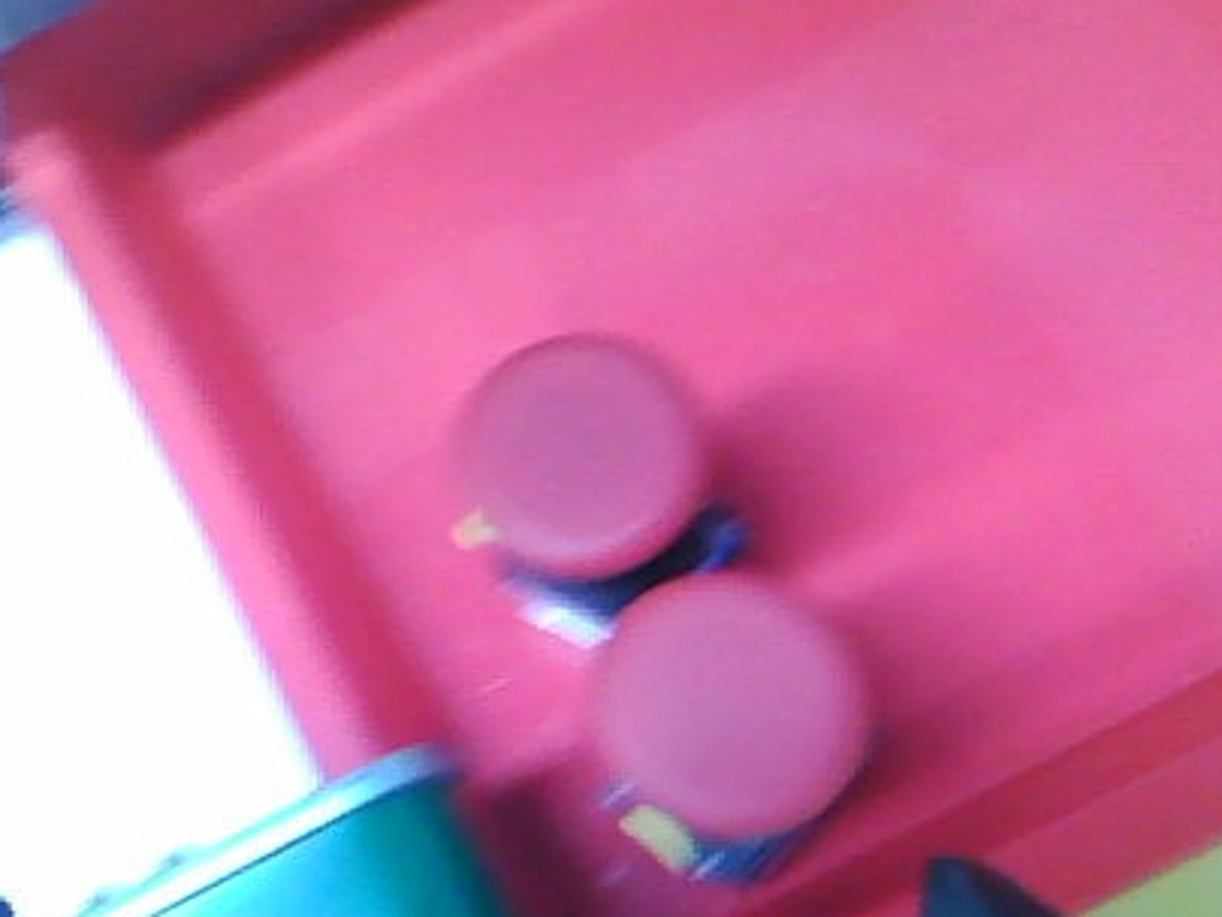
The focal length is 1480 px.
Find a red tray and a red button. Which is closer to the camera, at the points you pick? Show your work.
Red tray: pixel (1012, 212), depth ≈ 29.2 cm
Red button: pixel (728, 695), depth ≈ 20.3 cm
Comparison: 20.3 < 29.2
Closer: red button
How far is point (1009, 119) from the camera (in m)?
0.30
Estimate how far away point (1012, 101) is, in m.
0.30
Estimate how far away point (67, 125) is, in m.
0.32
